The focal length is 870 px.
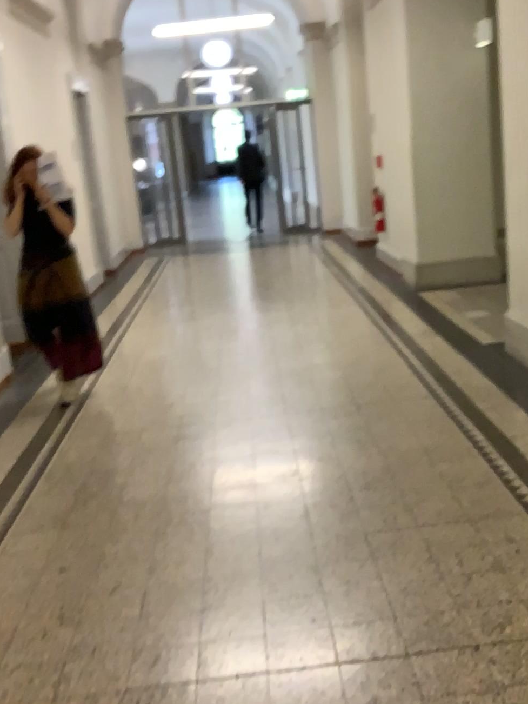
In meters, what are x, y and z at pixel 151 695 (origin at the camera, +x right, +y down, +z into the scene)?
(-0.31, 0.95, 2.47)

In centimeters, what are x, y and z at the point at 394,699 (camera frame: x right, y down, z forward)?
(35, 92, 232)

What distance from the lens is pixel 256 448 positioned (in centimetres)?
439

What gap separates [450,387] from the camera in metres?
4.93

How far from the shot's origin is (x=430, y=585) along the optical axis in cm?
288

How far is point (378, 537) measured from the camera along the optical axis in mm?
3279

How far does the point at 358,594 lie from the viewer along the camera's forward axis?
2.88m

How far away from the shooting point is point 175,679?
2.53 metres

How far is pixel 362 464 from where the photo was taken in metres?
4.02

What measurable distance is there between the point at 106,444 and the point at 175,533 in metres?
1.32

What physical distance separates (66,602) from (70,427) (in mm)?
2105

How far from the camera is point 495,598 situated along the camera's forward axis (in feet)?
9.03

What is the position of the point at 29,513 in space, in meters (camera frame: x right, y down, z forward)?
(-1.02, 0.70, 3.89)

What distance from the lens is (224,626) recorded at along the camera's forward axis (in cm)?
278

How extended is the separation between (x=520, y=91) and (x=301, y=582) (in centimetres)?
315
